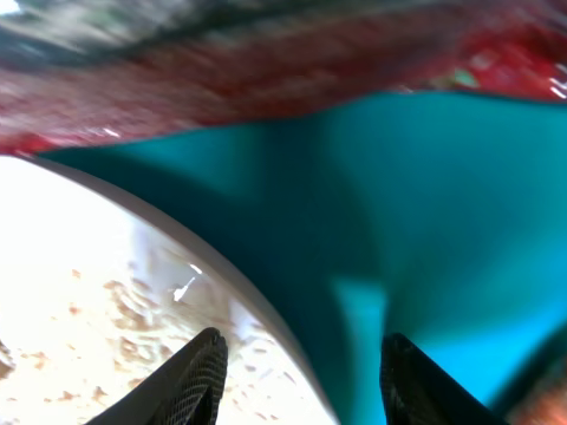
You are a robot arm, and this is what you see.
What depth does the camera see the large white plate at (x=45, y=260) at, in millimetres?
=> Approximately 97 mm.
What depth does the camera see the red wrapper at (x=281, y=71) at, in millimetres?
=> Approximately 73 mm.
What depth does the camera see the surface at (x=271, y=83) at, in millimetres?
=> Approximately 76 mm.
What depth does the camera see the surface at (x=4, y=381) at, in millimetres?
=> Approximately 107 mm.
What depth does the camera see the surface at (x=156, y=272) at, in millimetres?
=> Approximately 94 mm.
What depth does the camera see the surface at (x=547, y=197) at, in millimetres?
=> Approximately 79 mm.
